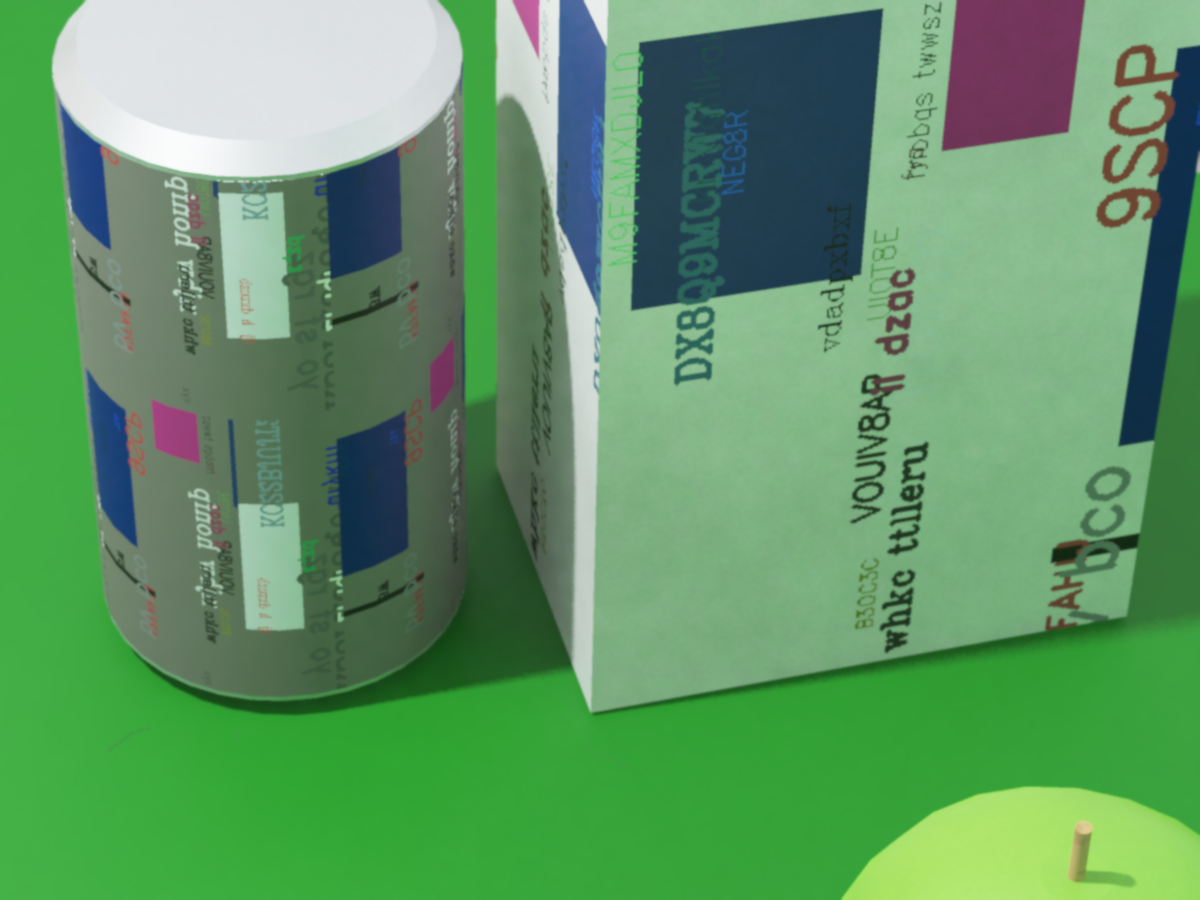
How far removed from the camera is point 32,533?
666mm

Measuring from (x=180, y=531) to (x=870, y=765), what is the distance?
127 mm

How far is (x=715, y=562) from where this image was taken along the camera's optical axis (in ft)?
2.020

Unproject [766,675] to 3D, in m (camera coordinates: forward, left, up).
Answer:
(0.637, -0.030, -0.040)

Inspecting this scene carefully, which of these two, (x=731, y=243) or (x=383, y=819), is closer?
(x=731, y=243)

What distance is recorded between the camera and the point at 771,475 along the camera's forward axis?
23.86 inches

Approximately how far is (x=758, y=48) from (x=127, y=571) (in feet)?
0.510

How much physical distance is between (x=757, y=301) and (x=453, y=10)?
0.239 m

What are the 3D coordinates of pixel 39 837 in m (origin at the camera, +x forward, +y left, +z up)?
(0.608, 0.095, -0.066)

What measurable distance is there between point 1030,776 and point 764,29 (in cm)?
15.2

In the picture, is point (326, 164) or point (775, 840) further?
point (775, 840)

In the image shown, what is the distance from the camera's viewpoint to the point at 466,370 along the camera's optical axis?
27.73 inches

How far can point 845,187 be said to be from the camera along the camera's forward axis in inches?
22.42

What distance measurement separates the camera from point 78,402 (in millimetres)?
695

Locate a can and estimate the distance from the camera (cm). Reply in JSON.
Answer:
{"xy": [271, 330], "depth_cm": 57.4}

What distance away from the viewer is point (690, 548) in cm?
61.2

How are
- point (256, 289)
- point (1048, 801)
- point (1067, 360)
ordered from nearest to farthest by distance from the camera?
point (1048, 801), point (256, 289), point (1067, 360)

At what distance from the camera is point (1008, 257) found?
588 mm
